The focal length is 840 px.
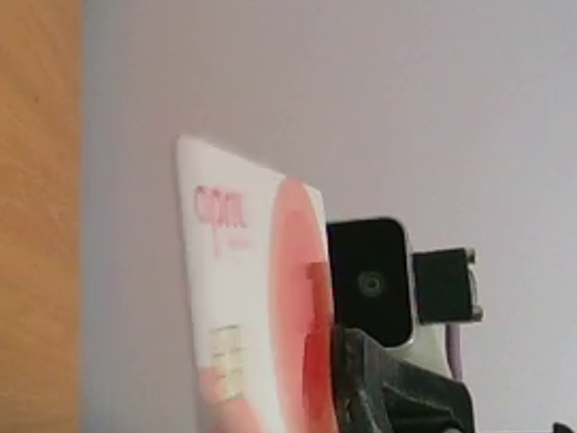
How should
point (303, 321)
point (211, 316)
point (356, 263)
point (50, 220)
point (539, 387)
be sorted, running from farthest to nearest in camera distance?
1. point (539, 387)
2. point (50, 220)
3. point (356, 263)
4. point (303, 321)
5. point (211, 316)

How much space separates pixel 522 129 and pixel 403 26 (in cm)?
15.7

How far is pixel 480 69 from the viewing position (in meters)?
0.869

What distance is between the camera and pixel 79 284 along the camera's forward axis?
791mm

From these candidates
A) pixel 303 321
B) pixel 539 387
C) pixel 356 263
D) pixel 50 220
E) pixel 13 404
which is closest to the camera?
pixel 303 321

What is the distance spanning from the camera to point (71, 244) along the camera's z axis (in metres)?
0.762

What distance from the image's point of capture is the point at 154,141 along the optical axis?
867 millimetres

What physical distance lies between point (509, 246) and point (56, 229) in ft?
1.369

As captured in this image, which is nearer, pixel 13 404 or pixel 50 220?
pixel 13 404

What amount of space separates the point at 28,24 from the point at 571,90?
0.514 m

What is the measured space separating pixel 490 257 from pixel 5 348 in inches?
17.97

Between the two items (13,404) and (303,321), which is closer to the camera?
(303,321)

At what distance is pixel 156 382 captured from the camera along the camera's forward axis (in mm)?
792

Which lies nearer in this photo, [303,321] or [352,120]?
[303,321]

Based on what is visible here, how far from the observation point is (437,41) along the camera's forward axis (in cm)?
88.0

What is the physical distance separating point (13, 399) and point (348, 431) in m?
0.487

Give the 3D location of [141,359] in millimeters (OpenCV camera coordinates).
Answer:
(-143, 139, 798)

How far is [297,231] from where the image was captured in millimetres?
144

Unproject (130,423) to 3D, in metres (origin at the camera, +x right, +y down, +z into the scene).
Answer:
(-0.150, 0.198, 0.782)

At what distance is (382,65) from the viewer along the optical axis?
87.9cm

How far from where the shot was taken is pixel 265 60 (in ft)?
2.912

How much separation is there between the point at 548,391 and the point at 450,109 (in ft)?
0.914

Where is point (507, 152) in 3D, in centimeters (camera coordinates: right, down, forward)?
(20.3, -6.0, 84.3)
